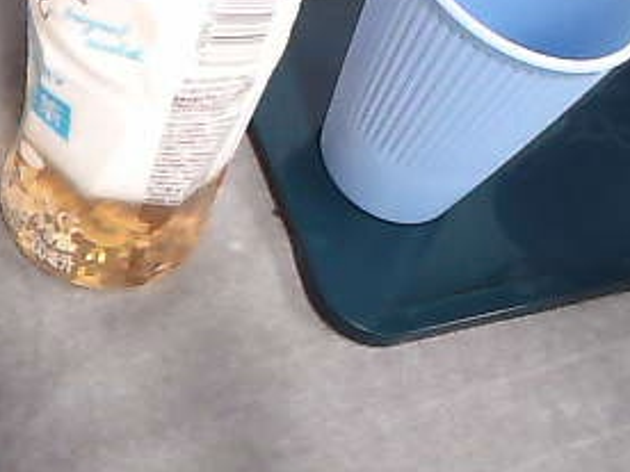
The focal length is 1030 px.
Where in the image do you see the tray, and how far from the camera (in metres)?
(574, 224), 0.418 metres

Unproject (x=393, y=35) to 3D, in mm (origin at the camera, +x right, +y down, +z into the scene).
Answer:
(24, -62, 316)

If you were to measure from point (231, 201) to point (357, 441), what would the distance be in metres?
0.097

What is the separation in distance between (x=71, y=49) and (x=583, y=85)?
0.485 feet

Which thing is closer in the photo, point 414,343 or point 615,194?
point 414,343

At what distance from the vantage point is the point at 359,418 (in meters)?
0.349

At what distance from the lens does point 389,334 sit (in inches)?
14.17

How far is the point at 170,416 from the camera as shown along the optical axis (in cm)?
32.8

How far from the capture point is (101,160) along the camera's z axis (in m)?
0.283

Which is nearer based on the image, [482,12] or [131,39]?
[131,39]

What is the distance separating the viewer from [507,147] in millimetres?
338

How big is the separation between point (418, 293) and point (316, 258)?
0.040 meters

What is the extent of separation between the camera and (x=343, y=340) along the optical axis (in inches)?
14.25

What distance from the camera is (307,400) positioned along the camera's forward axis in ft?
1.136

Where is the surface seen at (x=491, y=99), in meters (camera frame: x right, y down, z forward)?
(0.053, -0.041, 0.308)

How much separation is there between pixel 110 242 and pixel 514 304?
15.5 cm

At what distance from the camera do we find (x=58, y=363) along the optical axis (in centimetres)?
32.5

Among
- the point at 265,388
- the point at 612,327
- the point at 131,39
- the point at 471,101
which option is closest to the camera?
the point at 131,39
